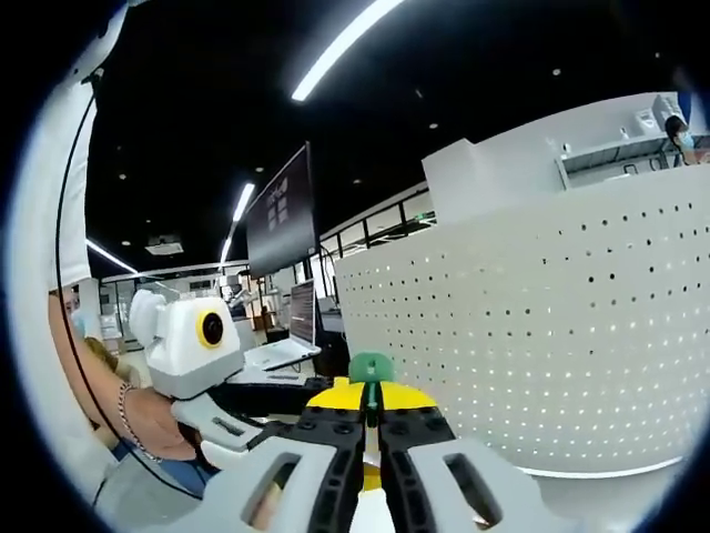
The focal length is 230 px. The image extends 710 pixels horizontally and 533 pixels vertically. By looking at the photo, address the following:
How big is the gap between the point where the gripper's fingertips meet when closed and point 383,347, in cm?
28.9

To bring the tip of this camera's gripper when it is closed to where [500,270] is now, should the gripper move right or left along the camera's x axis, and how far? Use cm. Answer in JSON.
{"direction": "right", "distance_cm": 13.8}

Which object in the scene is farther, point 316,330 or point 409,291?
point 316,330

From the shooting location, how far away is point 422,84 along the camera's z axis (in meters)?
1.739

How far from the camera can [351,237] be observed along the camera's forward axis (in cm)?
500.1

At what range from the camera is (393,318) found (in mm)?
378

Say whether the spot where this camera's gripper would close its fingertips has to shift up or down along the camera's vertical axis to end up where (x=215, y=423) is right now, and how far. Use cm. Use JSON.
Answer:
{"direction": "down", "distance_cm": 3.1}

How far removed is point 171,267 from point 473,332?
6.787 meters

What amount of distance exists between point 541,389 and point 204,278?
6.253m

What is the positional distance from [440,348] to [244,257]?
6.167 metres

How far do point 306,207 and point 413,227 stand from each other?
11.215 feet

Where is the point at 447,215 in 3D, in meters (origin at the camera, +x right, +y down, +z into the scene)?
(0.985, -0.705, 2.733)

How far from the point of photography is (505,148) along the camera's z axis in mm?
2143

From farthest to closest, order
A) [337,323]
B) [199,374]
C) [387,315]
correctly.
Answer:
[337,323] → [387,315] → [199,374]

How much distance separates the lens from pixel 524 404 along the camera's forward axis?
0.209 metres

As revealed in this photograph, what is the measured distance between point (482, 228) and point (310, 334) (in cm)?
69.6

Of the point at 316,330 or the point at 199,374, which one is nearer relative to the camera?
the point at 199,374

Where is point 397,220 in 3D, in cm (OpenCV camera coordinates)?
(53.3, -94.1, 411.4)

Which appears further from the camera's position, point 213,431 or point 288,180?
point 288,180

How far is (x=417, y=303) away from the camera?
335mm

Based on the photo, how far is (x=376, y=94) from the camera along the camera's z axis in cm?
186.8

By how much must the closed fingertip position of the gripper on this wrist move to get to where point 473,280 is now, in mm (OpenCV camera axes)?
(115, -46, 136)

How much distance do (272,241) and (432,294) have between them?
2.256 ft

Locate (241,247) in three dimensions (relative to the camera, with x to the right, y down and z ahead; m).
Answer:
(-2.927, -0.600, 4.853)

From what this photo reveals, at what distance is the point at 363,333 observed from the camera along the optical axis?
446mm

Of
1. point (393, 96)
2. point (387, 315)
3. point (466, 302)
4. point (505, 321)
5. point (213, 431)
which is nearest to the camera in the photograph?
point (213, 431)

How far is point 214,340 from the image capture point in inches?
5.22
